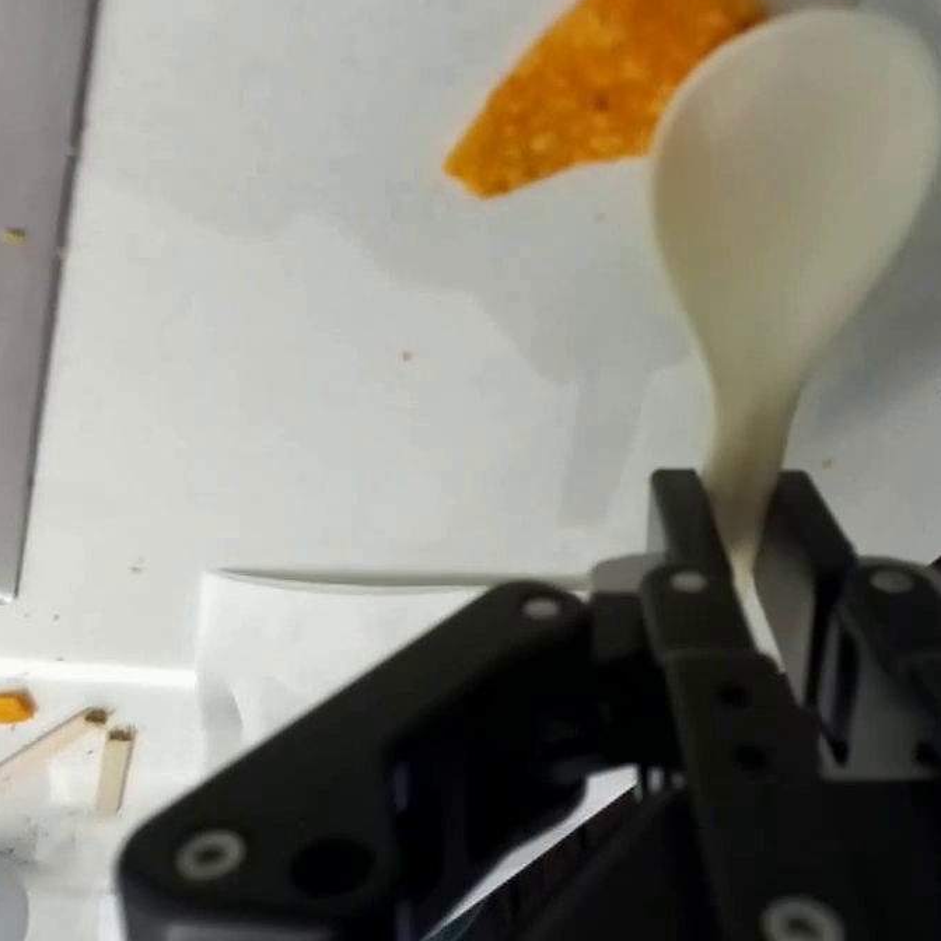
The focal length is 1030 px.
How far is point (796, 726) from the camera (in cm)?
9.5
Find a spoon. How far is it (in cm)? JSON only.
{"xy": [801, 119], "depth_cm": 13.3}
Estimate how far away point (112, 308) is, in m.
0.15
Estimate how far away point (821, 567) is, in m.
0.14
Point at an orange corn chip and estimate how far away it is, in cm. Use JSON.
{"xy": [570, 112], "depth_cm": 13.5}
